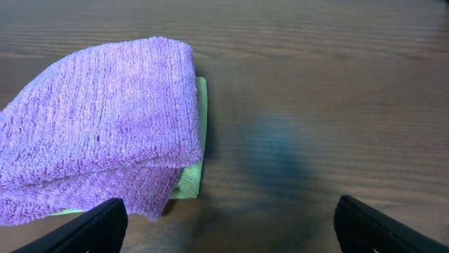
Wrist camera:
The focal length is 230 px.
- what sideways move puts the gripper in line with the purple cloth at <100, 123> in meters? Format: JSON Count left as positive.
- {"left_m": 0.091}
- How far is the green cloth at <186, 190> laterally from where the fingertips are in meters? Format: JSON Count left as positive.
- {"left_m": 0.032}
- How far must I push the gripper forward so the fingertips line up with the purple cloth at <100, 123> in meters? Format: JSON
- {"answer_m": 0.078}
